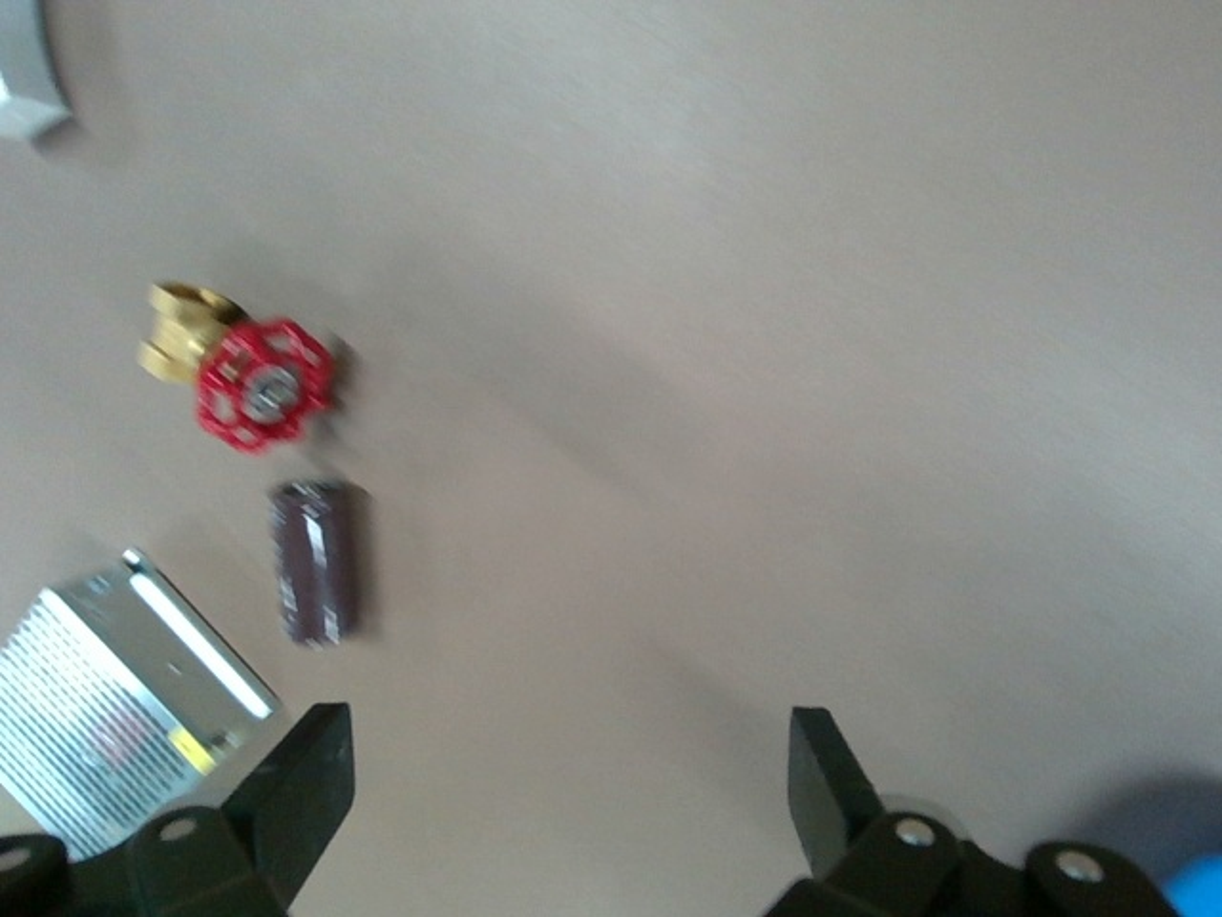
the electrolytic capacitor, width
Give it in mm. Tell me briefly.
Best guess: 32 mm.

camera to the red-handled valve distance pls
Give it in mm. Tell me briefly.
254 mm or so.

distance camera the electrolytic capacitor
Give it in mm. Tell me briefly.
291 mm or so.

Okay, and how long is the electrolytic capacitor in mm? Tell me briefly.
Estimated 67 mm.

